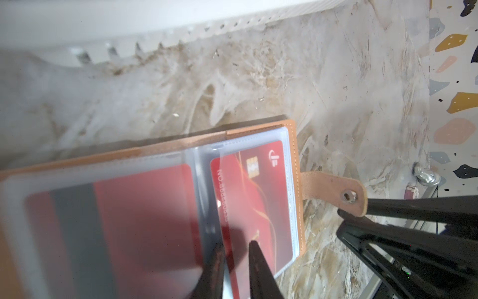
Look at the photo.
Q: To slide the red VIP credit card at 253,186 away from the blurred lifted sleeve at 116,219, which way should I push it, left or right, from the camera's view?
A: right
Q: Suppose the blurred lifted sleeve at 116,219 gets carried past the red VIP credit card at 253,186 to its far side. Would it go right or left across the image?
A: right
